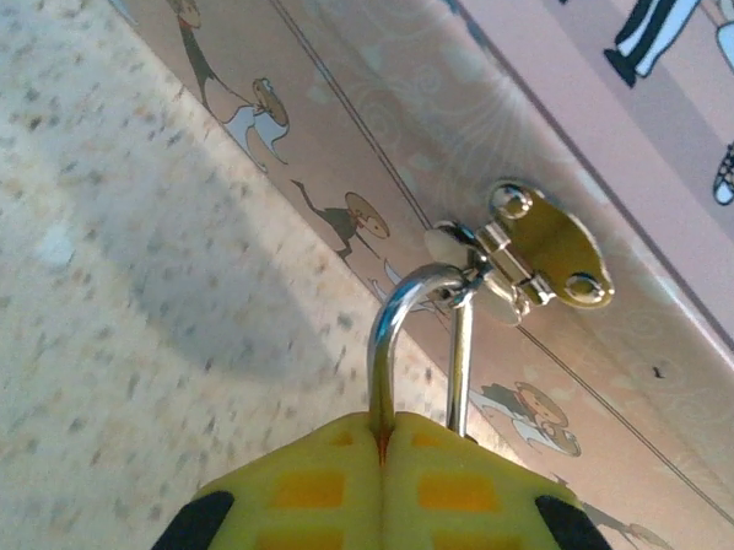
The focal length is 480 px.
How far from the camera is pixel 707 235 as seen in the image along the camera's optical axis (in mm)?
64

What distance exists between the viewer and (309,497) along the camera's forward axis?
0.214ft

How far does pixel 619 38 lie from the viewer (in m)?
0.064

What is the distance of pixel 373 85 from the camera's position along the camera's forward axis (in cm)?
7.2

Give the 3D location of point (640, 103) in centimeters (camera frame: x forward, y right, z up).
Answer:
(6.4, 3.7, 2.3)

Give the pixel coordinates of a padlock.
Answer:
(406, 324)

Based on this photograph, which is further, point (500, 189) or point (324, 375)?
point (324, 375)

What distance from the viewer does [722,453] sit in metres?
0.073

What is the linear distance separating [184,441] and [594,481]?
3.90 inches

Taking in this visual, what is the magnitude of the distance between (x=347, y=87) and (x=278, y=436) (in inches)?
3.40

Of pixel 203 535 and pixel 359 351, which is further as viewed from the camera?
pixel 359 351

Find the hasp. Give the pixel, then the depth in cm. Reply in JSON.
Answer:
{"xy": [548, 251], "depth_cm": 6.8}

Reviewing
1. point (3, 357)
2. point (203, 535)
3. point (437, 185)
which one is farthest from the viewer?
point (3, 357)

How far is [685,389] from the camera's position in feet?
0.226

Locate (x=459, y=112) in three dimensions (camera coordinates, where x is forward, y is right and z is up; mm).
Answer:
(64, 13, 22)

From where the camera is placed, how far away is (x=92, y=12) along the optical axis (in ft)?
0.415

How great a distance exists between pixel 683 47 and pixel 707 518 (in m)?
0.084

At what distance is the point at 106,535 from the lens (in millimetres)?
106

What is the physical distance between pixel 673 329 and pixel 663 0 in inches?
1.89
